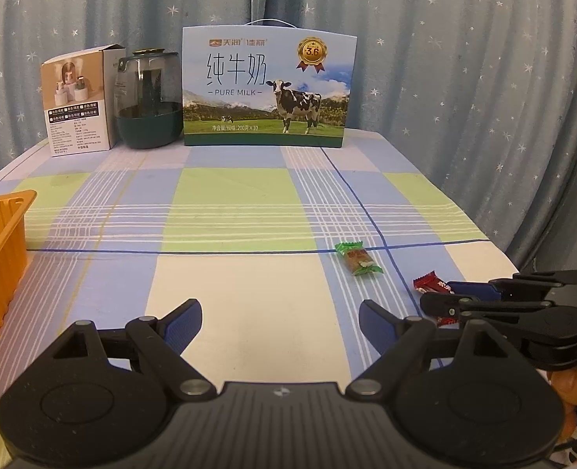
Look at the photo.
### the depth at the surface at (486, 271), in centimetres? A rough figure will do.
26 centimetres

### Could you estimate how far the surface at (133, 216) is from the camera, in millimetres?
282 millimetres

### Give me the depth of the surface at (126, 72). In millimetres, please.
347 millimetres

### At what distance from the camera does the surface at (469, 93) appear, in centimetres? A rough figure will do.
67 centimetres

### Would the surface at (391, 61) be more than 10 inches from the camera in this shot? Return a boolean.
true

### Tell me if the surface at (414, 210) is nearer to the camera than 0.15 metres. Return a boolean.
false

